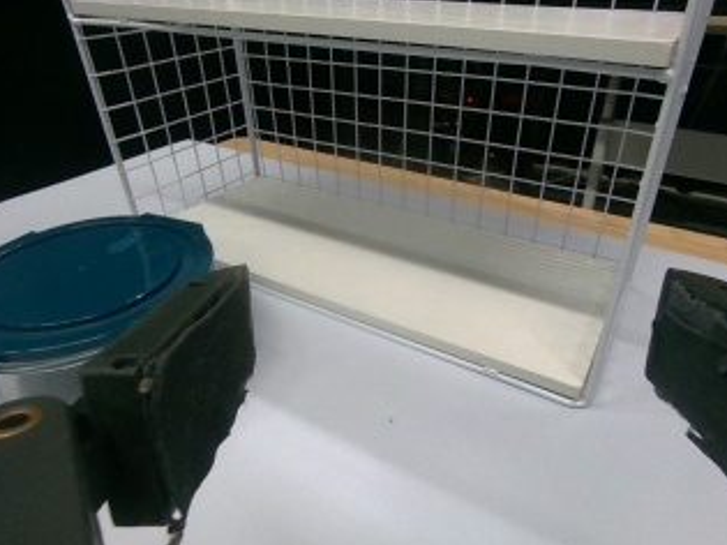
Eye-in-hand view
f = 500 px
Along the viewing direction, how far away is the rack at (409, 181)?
Depth: 56.6 cm.
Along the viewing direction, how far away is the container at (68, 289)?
Depth: 29.2 cm.
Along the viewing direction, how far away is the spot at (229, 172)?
Depth: 61.8 cm.
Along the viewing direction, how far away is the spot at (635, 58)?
Depth: 19.0 cm.
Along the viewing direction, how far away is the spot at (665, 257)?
Depth: 42.2 cm.
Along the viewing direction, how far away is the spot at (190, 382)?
Depth: 7.9 cm.
